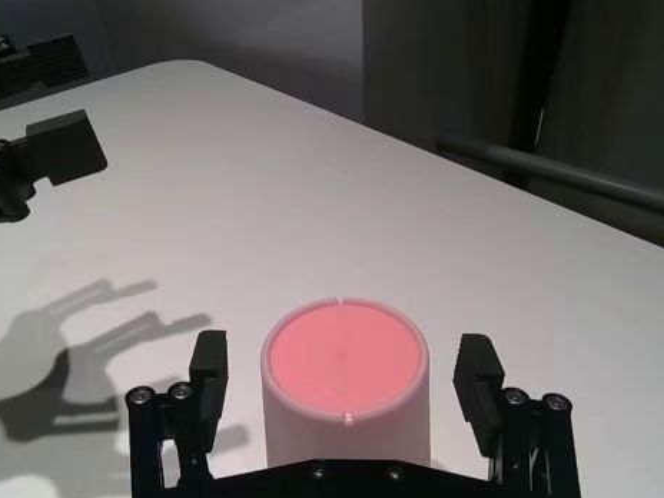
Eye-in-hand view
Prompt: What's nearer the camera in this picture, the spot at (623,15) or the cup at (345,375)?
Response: the cup at (345,375)

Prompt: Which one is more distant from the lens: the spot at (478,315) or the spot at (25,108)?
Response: the spot at (25,108)

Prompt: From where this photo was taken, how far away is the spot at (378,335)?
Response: 17.9 centimetres

